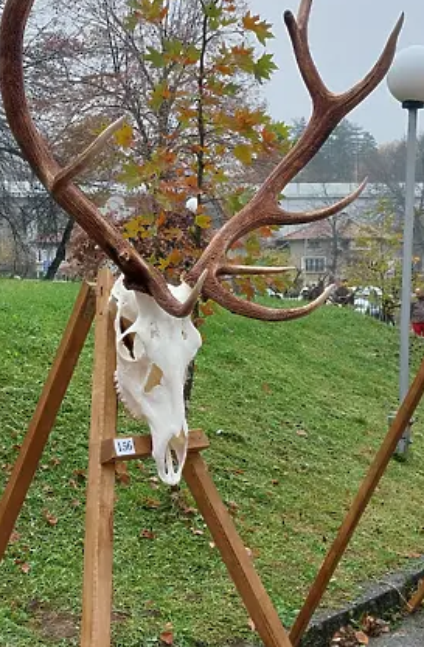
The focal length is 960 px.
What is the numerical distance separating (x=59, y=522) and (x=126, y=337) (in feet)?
11.6

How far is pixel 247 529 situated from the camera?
272 inches

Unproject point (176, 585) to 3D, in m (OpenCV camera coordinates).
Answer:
(-0.21, 1.58, 5.76)

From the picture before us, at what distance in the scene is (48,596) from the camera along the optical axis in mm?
5280

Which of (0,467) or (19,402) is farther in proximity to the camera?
(19,402)

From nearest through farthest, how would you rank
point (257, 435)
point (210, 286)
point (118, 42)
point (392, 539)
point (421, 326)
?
point (210, 286) → point (392, 539) → point (257, 435) → point (421, 326) → point (118, 42)

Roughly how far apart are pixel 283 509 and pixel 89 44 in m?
22.2

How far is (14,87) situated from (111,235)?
19.2 inches

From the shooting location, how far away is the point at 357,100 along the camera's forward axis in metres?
3.48

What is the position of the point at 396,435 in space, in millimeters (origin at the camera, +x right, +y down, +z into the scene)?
(900, 545, 4683)

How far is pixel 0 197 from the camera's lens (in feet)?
89.5

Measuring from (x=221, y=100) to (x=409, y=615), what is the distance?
373cm

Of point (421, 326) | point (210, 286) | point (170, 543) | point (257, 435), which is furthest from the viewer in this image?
point (421, 326)

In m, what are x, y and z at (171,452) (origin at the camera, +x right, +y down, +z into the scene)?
(-0.13, 0.41, 3.03)

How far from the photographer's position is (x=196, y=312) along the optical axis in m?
6.73

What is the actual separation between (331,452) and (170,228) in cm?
365

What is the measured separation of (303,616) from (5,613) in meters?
1.60

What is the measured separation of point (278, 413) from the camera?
10312 mm

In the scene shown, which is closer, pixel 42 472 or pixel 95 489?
pixel 95 489

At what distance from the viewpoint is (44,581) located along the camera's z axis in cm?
542

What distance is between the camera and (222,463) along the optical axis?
321 inches

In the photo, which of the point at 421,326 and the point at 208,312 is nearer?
the point at 208,312

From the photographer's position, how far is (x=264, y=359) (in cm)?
1258
